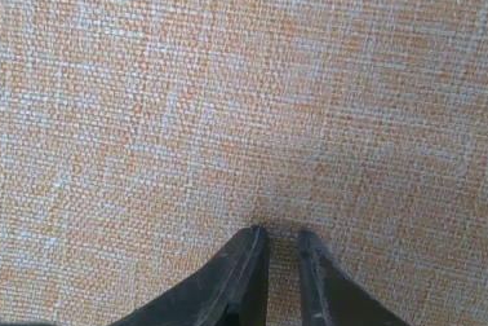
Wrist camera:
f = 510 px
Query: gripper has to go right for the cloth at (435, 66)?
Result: yes
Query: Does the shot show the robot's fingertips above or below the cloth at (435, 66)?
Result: The robot's fingertips appear below the cloth at (435, 66) in the shot.
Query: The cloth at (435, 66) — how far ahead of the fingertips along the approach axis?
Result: The forward offset of the cloth at (435, 66) from the gripper's fingertips along the gripper's axis is 2.4 centimetres.
